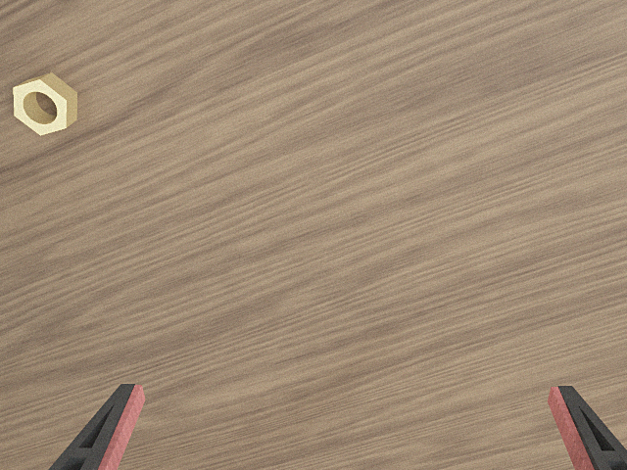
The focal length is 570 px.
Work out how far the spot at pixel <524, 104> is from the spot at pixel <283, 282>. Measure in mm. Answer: Estimated: 107 millimeters.
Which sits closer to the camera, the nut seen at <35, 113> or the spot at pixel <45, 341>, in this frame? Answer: The closer one is the nut seen at <35, 113>.
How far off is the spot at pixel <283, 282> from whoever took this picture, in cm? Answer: Maybe 22.0 centimeters.
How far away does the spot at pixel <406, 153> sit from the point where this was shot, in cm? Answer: Close to 19.1 centimeters.
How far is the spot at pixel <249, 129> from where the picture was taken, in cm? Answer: Estimated at 19.0 centimeters.
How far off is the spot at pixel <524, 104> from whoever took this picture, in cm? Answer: Roughly 18.0 centimeters.
